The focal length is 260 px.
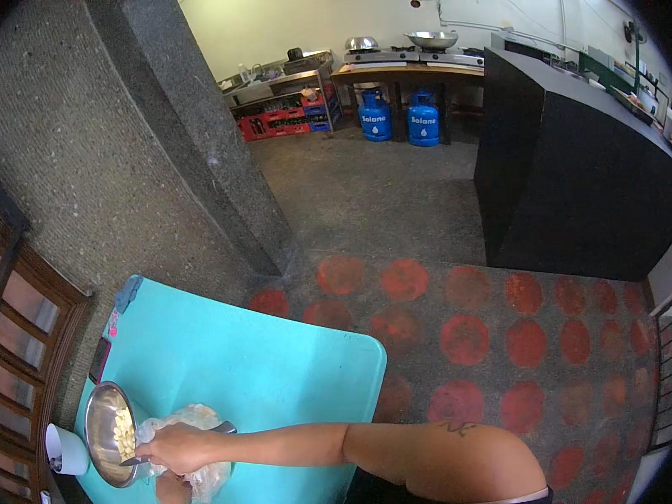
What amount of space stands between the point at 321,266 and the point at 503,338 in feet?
3.47

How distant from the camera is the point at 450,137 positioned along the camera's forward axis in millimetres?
1967

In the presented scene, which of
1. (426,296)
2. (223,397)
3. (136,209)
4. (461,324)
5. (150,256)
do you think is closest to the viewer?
(223,397)

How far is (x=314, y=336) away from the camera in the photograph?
1.576 ft

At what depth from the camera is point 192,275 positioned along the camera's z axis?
1.05m

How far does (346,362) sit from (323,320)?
82.5cm

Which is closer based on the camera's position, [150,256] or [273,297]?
[150,256]

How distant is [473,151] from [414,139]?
553 millimetres

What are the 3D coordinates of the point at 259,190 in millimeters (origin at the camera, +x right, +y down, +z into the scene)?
(-363, -295, 1171)

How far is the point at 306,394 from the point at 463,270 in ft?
3.87

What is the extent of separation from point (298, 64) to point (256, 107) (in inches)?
31.52

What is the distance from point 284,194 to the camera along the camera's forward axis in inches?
85.06

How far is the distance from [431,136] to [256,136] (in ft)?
7.11

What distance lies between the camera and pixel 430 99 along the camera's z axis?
186.4 cm

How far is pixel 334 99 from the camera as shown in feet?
8.26

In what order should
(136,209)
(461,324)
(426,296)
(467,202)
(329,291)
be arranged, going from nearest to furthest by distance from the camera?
(136,209) < (461,324) < (426,296) < (329,291) < (467,202)

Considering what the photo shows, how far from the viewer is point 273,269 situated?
1.39 meters

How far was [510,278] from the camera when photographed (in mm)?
1178

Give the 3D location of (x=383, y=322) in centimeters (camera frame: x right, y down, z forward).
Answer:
(22.8, 33.1, 117.8)

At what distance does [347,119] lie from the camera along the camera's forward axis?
98.97 inches

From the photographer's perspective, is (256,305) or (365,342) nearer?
(365,342)

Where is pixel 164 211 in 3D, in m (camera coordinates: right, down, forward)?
(-0.685, -0.171, 0.866)

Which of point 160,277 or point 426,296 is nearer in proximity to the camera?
point 160,277
